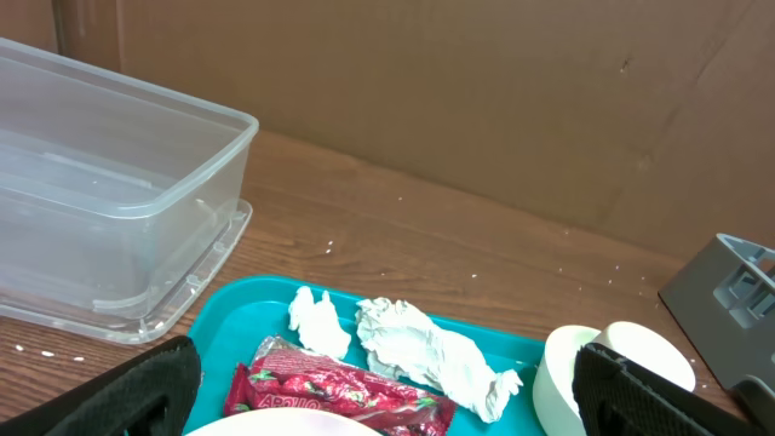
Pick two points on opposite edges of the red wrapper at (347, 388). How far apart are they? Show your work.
Actual size ≈ 12.8 cm
Edge pixels: (235, 374), (450, 401)
Size in the image = sqrt((450 - 235)^2 + (401 - 374)^2) = 217 px
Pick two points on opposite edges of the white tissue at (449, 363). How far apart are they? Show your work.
Actual size ≈ 12.5 cm
Edge pixels: (357, 322), (515, 393)
Size in the image = sqrt((515 - 357)^2 + (393 - 322)^2) = 173 px
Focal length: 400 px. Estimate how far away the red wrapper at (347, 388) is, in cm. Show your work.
Depth = focal length * actual size / size in the image = 400 * 12.8 / 217 = 23.6 cm
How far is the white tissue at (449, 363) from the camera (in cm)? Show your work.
Depth = focal length * actual size / size in the image = 400 * 12.5 / 173 = 28.9 cm
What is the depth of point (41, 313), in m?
0.253
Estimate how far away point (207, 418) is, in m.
0.226
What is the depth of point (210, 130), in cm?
35.8
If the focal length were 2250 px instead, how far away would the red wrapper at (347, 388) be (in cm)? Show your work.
Depth = focal length * actual size / size in the image = 2250 * 12.8 / 217 = 132.7 cm
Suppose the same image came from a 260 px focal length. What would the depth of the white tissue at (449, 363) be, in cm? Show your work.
Depth = focal length * actual size / size in the image = 260 * 12.5 / 173 = 18.8 cm
